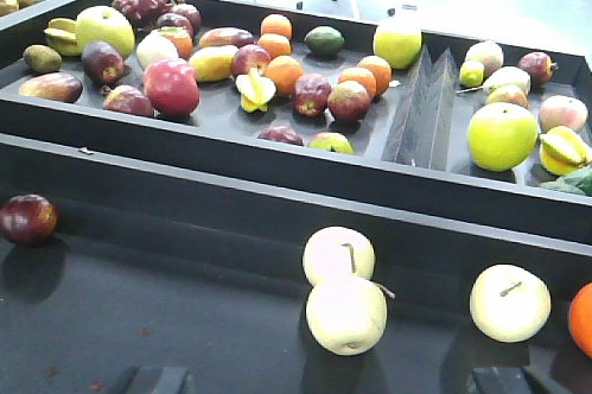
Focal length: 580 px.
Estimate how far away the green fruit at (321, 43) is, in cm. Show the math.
Actual size ≈ 7.2 cm
Endpoints: (312, 53), (335, 30)
Size in pixels = √((335 − 312)² + (53 − 30)²) = 33 px
Depth = focal length × actual size ÷ size in pixels = 580 × 7.2 ÷ 33 = 126.5 cm
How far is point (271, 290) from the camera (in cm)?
68.5
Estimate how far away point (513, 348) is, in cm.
63.9
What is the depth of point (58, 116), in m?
0.860
